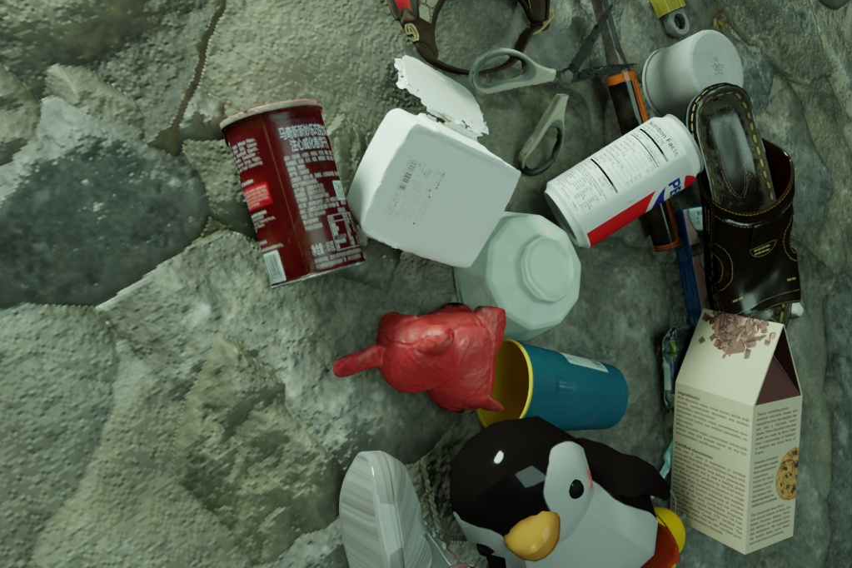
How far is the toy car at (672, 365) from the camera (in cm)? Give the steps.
Edges: (688, 324), (666, 408)
Actual size ≈ 8.7 cm
Size in pixels = √((688 - 666)² + (408 - 324)²) = 87 px
Focal length ≈ 760 px
Depth = focal length × actual size / size in pixels = 760 × 8.7 / 87 = 76.0 cm
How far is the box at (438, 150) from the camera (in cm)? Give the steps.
Edges: (456, 81), (396, 249)
Actual size ≈ 14.4 cm
Size in pixels = √((456 - 396)² + (249 - 81)²) = 178 px
Depth = focal length × actual size / size in pixels = 760 × 14.4 / 178 = 61.5 cm
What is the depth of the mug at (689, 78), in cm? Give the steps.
Edges: (645, 101), (735, 46)
Actual size ≈ 11.1 cm
Size in pixels = √((735 - 645)² + (101 - 46)²) = 105 px
Depth = focal length × actual size / size in pixels = 760 × 11.1 / 105 = 80.3 cm
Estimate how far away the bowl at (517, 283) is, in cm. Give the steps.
Edges: (542, 217), (471, 308)
Actual size ≈ 10.0 cm
Size in pixels = √((542 - 471)² + (308 - 217)²) = 115 px
Depth = focal length × actual size / size in pixels = 760 × 10.0 / 115 = 66.1 cm
